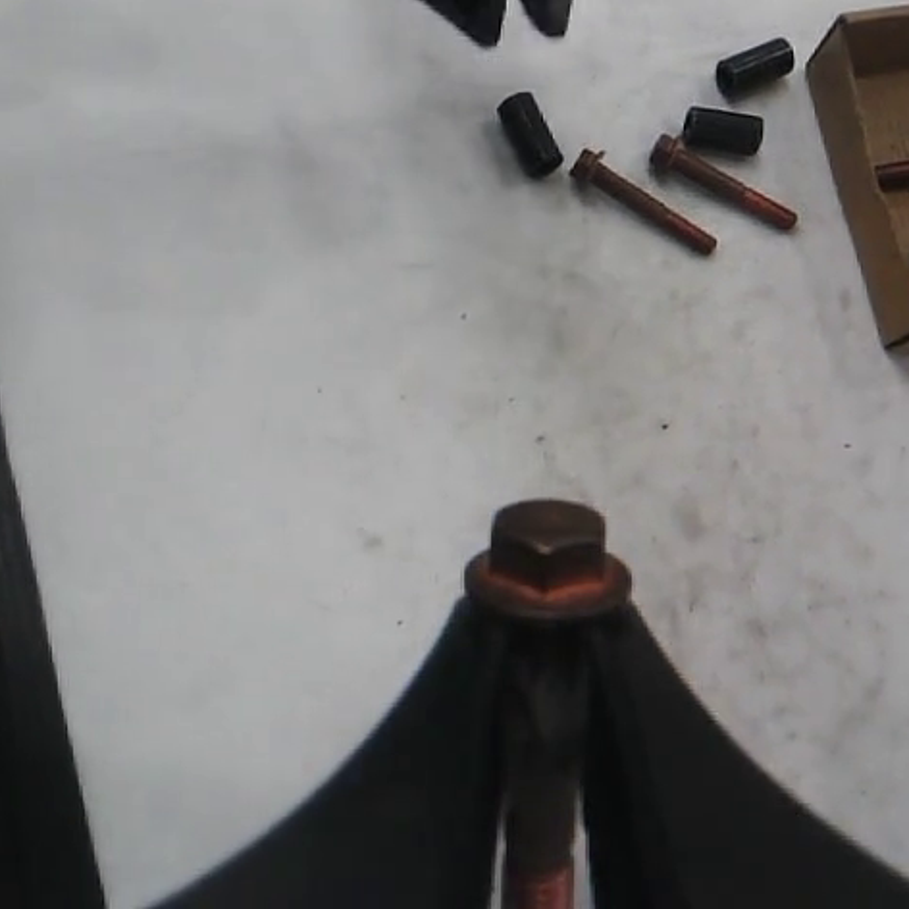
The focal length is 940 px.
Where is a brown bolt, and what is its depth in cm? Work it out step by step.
Position in the image: (671, 156)
Edge pixels: (653, 148), (796, 215)
Size in pixels = sqrt((796 - 653)^2 + (215 - 148)^2) = 158 px
Physical size ≈ 7.3 cm
Distance from the camera = focal length * physical size / size in pixels = 940 * 7.3 / 158 = 43.4 cm
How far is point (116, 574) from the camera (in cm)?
36.0
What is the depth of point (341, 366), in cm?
39.2
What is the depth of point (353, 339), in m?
0.395
